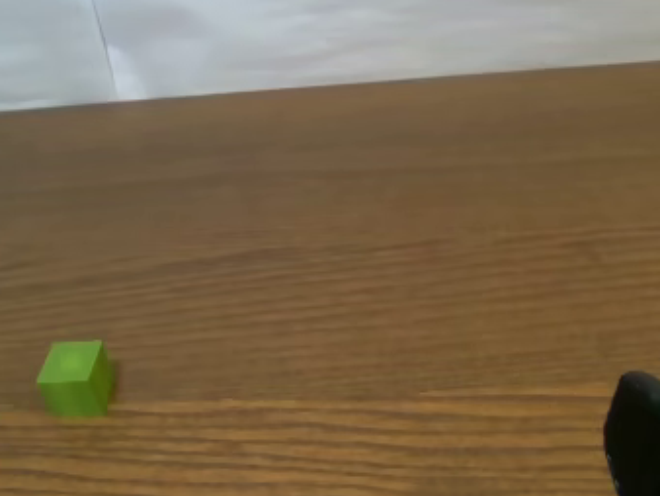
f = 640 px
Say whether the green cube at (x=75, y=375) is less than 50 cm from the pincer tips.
Yes

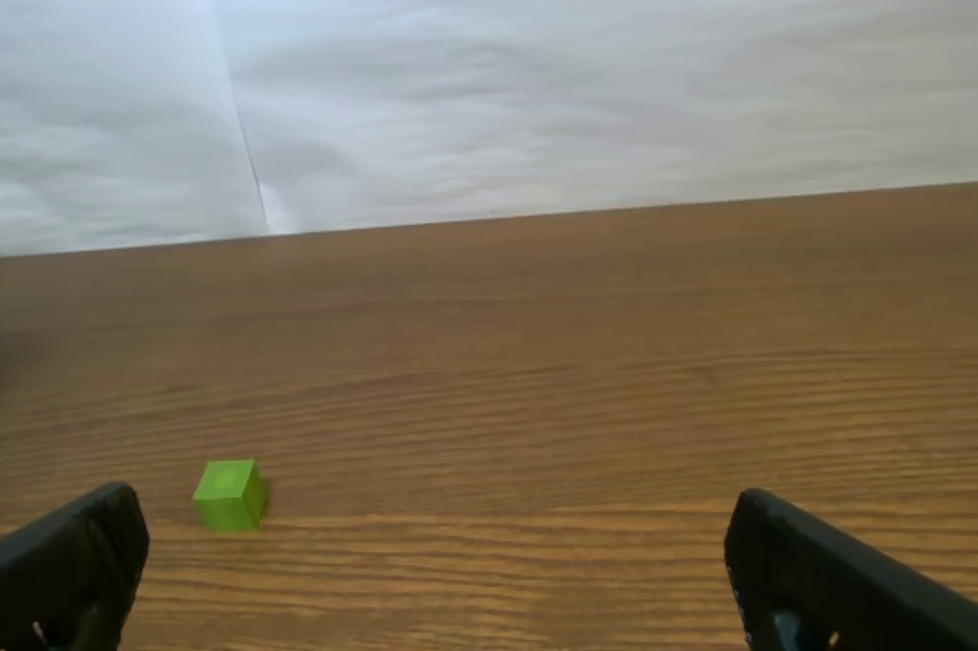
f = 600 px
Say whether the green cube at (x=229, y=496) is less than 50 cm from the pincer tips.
Yes

